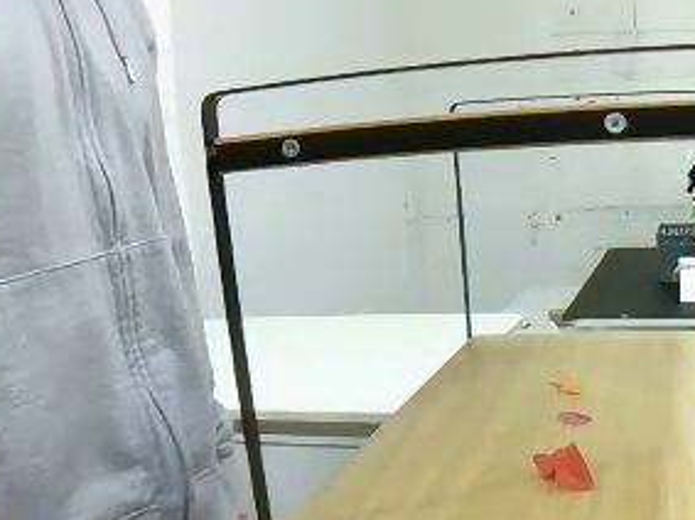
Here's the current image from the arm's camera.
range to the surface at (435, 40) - 358 centimetres.
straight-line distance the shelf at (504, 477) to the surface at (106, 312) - 32 centimetres.
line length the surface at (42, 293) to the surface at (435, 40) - 319 centimetres.
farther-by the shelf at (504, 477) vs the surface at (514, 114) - 11 centimetres.
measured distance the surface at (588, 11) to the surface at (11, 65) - 321 centimetres.
